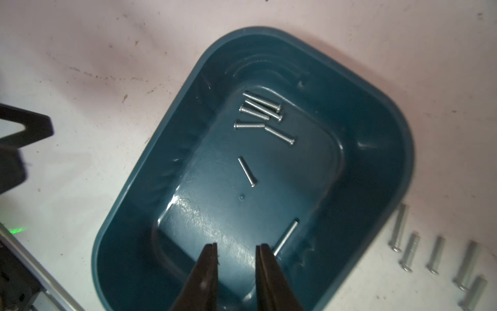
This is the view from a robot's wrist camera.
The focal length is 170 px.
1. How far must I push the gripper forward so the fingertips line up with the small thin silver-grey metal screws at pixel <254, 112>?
About 4.8 in.
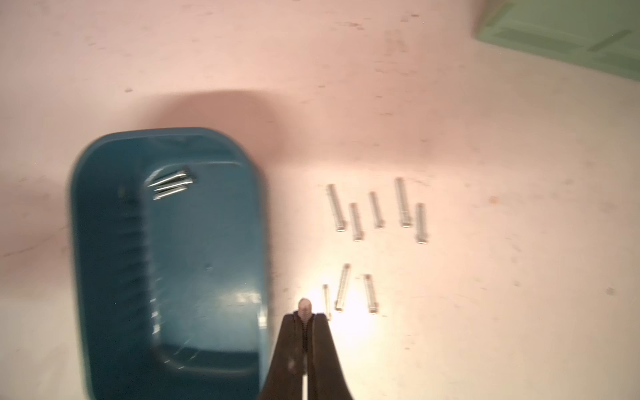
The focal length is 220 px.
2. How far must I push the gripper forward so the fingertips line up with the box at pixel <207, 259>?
About 5.0 in.
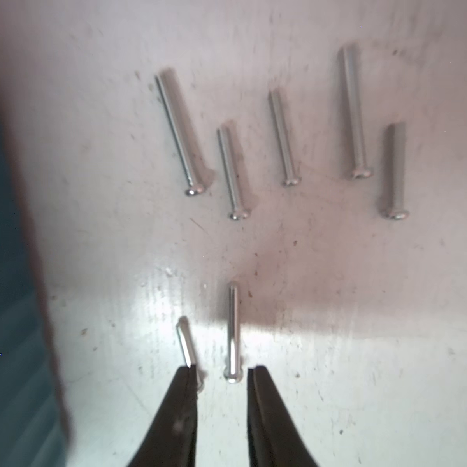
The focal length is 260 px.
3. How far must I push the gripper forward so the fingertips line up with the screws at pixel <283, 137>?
About 1.7 in.
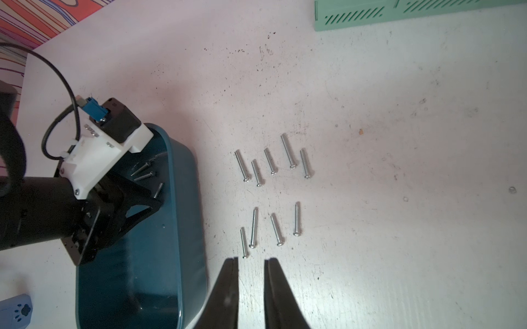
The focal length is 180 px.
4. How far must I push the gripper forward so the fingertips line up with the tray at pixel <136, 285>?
About 4.3 in.
